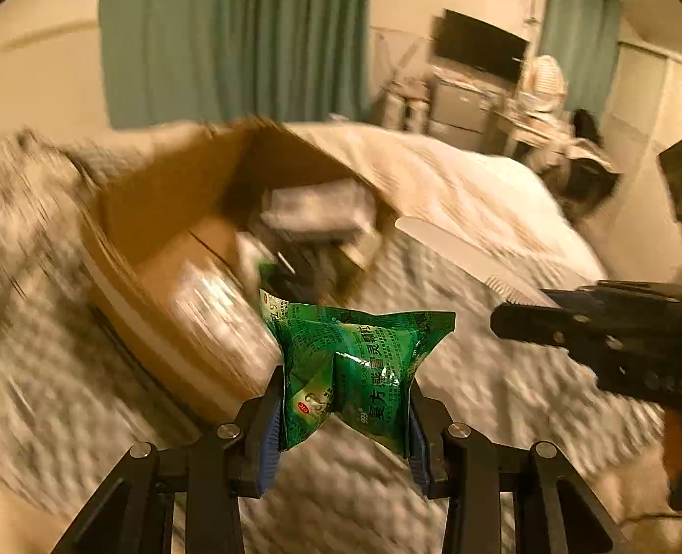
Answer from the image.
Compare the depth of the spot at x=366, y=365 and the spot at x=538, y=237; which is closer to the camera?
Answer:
The spot at x=366, y=365.
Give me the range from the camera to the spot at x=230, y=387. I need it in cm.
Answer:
15.6 cm.
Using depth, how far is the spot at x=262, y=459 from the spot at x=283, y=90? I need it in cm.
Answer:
258.7 cm.
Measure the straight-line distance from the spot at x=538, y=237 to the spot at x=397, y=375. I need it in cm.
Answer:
58.7 cm.
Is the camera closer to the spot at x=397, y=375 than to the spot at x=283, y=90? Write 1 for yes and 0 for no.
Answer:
1
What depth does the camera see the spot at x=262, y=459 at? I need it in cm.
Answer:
6.7 cm.
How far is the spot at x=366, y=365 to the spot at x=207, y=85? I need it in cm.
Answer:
198.2 cm.
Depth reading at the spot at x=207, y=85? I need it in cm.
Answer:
144.2 cm.
